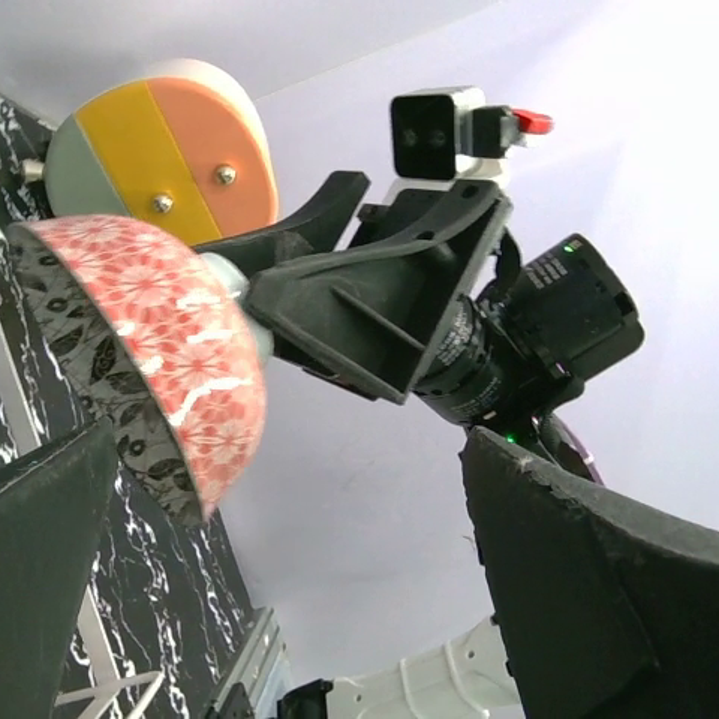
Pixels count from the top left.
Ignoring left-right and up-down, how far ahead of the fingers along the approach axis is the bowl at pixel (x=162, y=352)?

About 0.017 m

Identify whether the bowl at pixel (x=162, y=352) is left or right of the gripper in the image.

Left

